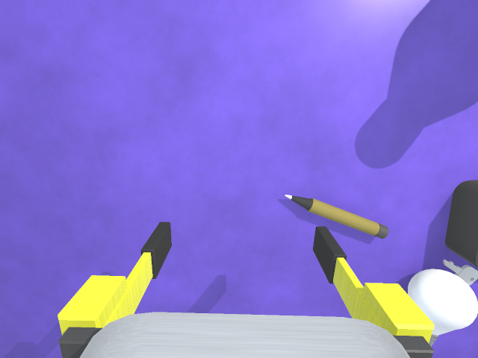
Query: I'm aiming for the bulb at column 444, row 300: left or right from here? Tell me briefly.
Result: Going by the photo, right.
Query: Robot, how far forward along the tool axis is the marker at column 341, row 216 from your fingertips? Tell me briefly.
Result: Around 64 millimeters to go.
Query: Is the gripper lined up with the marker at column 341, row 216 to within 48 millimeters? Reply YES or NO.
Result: NO
